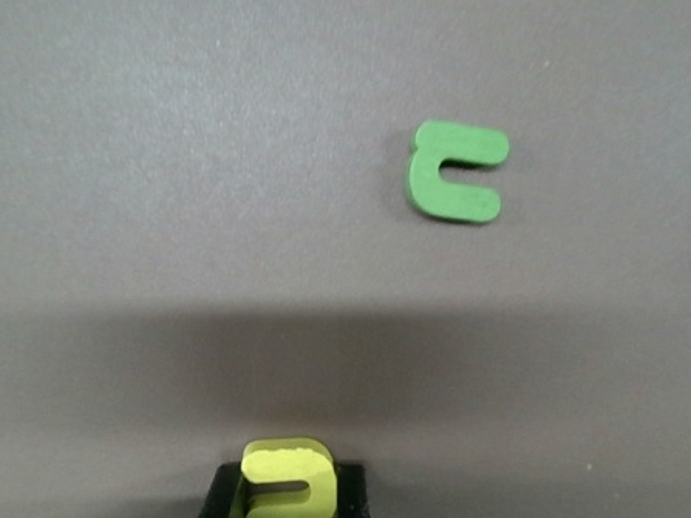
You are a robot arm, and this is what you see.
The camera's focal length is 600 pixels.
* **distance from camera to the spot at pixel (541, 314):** 16 centimeters.
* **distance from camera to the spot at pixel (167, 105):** 15 centimeters.
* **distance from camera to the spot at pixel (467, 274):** 16 centimeters.
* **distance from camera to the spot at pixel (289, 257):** 15 centimeters.
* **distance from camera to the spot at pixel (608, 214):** 16 centimeters.
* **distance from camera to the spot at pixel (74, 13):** 15 centimeters.
